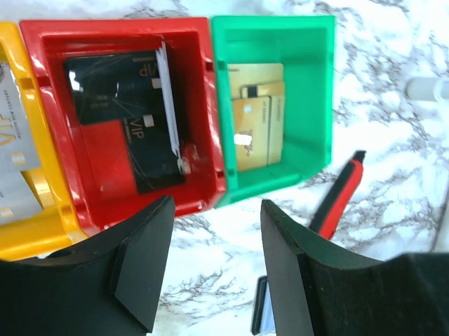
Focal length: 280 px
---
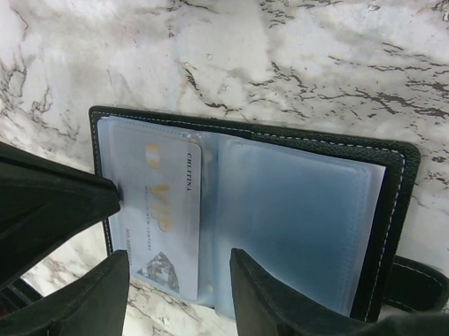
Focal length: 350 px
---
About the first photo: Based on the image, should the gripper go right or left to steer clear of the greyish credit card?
Right.

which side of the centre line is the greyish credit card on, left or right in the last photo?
Left.

